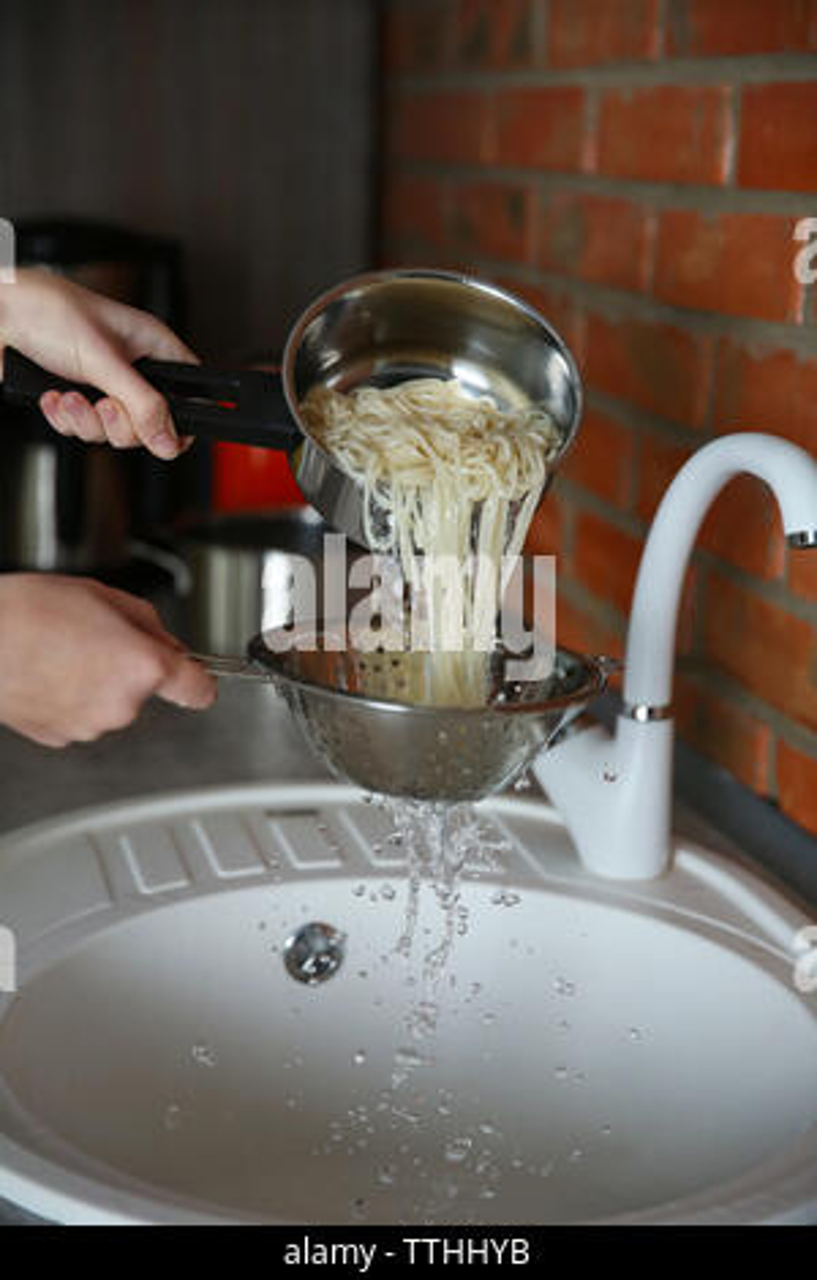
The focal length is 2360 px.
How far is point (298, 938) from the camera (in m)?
1.429
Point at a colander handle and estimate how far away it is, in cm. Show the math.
Pixel: (232, 668)
Opposite edges: (189, 657), (273, 682)
Size in the image = √((273 − 189)² + (682 − 657)²) = 88 px
Physical size ≈ 4.9 cm
Distance = focal length × physical size / size in the image = 2360 × 4.9 / 88 = 131.4 cm
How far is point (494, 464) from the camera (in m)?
1.351
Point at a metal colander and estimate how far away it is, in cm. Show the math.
Pixel: (415, 728)
Opposite edges: (213, 668), (556, 731)
Size in the image = √((556 − 213)² + (731 − 668)²) = 349 px
Physical size ≈ 19.2 cm
Distance = focal length × physical size / size in the image = 2360 × 19.2 / 349 = 129.8 cm
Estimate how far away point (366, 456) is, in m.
1.339
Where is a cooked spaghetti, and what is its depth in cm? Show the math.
Pixel: (442, 510)
Opposite edges: (415, 379), (480, 704)
Size in the image = √((480 − 415)² + (704 − 379)²) = 331 px
Physical size ≈ 19.1 cm
Distance = focal length × physical size / size in the image = 2360 × 19.1 / 331 = 136.2 cm
